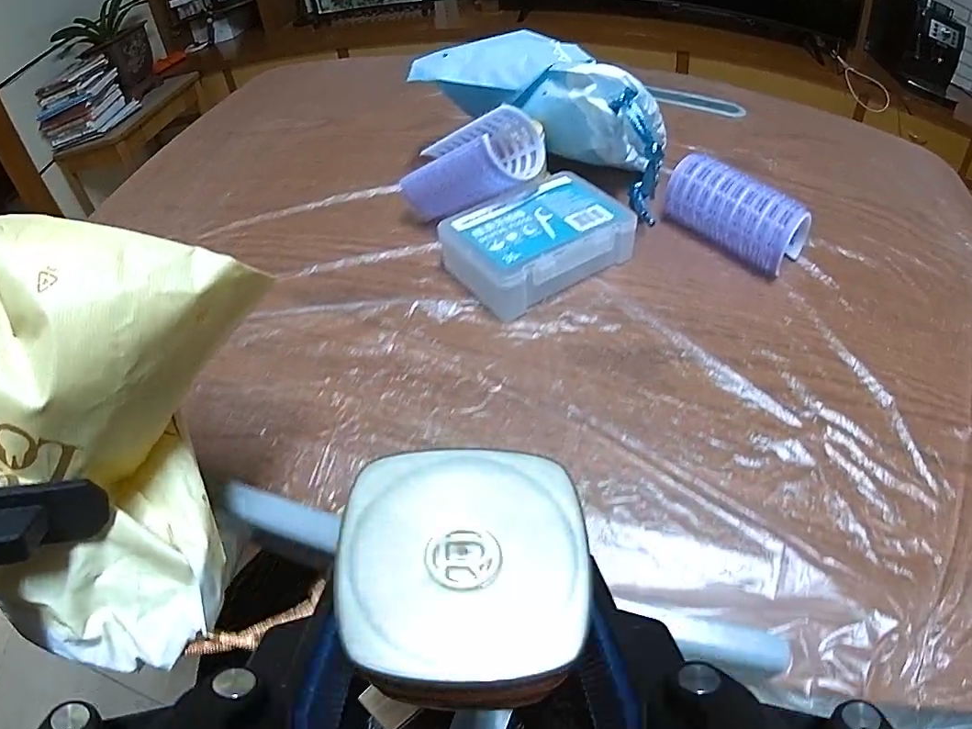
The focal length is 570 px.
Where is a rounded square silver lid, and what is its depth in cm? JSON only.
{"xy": [463, 557], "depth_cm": 9.7}
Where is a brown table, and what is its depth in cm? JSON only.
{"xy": [679, 390], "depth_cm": 21.4}
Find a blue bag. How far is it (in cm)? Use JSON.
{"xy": [551, 87], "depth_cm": 24.5}
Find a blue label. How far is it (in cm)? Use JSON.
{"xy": [541, 239], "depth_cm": 22.9}
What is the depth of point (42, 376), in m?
0.10
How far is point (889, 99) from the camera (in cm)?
110.1
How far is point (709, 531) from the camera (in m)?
0.18
